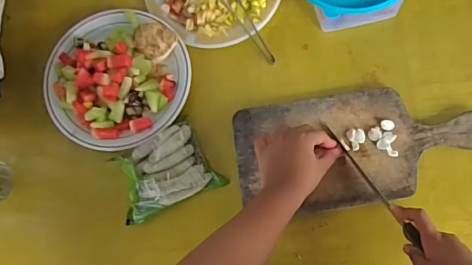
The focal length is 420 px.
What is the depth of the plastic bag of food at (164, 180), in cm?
61.7
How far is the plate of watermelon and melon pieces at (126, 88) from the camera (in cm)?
63.5
